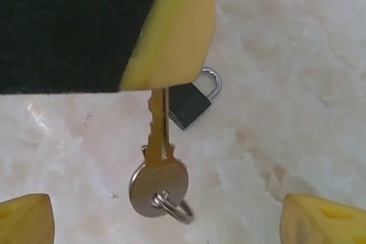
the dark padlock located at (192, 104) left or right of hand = right
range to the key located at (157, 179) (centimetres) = 9.9
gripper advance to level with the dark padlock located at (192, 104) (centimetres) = 17.8
